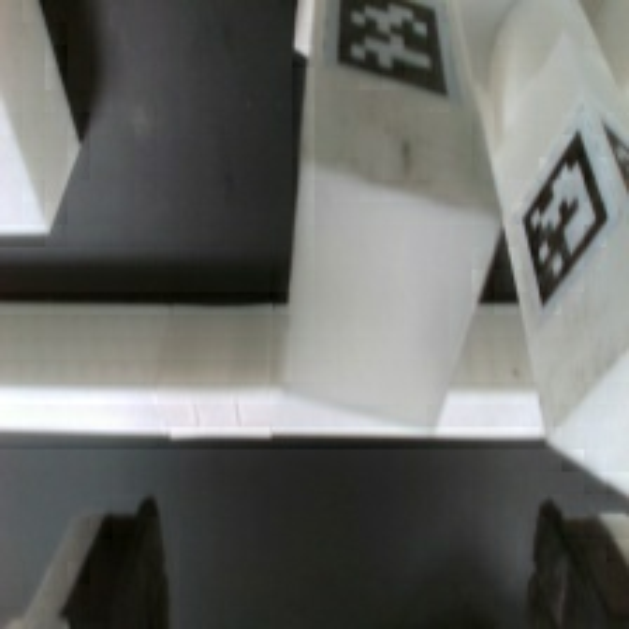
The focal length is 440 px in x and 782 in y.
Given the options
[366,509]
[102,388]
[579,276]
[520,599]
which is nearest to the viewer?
[579,276]

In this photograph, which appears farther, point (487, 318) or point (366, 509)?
point (366, 509)

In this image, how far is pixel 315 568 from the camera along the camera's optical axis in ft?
1.131

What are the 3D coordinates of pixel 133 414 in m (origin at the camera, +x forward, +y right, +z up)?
(0.214, -0.089, -0.028)

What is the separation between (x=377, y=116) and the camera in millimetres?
71

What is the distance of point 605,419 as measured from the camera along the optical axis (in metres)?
0.105

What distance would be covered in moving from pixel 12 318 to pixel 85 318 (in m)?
0.037

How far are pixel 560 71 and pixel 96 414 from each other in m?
0.207

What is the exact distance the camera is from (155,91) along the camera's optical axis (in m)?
0.177

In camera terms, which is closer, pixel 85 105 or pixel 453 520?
pixel 85 105

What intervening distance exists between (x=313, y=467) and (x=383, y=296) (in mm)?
220

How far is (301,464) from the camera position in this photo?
0.285m

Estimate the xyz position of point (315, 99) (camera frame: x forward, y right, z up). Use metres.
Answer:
(0.071, -0.001, 0.019)

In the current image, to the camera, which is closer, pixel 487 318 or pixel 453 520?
pixel 487 318

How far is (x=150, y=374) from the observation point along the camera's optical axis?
8.28 inches

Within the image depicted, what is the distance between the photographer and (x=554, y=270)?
0.381 feet

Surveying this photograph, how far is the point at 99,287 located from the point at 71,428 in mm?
41

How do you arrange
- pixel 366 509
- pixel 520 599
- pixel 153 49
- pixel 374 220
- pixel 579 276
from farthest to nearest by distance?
pixel 520 599 → pixel 366 509 → pixel 153 49 → pixel 579 276 → pixel 374 220

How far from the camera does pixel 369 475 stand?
288mm

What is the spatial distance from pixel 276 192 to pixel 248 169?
0.013 m

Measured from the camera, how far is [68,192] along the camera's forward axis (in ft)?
0.651

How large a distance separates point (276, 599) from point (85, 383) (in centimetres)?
21.2

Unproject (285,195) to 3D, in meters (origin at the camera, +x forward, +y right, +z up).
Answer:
(0.196, -0.015, 0.028)
